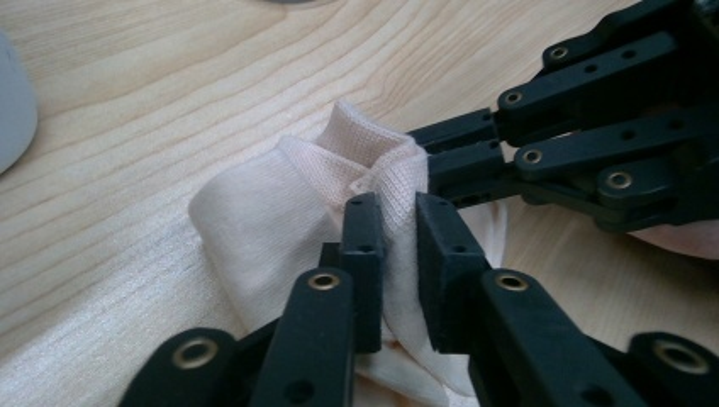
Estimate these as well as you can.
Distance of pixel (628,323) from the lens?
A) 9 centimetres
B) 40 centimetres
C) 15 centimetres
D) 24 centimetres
C
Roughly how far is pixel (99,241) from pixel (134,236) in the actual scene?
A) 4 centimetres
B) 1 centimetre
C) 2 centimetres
B
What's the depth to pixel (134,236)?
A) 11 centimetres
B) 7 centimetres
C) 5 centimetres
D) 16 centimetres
A
